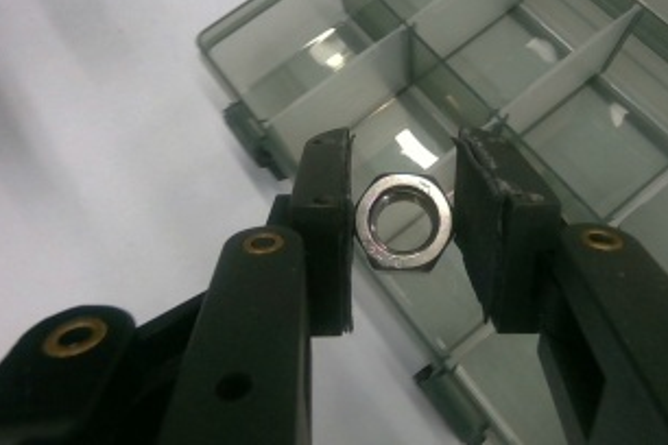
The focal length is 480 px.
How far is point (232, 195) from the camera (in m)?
0.202
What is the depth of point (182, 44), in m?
0.231
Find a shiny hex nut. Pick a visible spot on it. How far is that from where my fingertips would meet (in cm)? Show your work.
Where the fingertips would meet: pixel (407, 210), depth ≈ 11.2 cm
Shiny hex nut: pixel (396, 188), depth ≈ 8.8 cm
Ahead = object depth − fingertip depth = 8.8 − 11.2 = -2.4 cm
Right of the fingertips ≈ -0.4 cm
Down from the fingertips ≈ -0.5 cm
Distance = √(ahead² + right² + down²) = √((-2.4)² + (-0.4)² + (-0.5)²) = 2.5 cm
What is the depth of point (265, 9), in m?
0.185
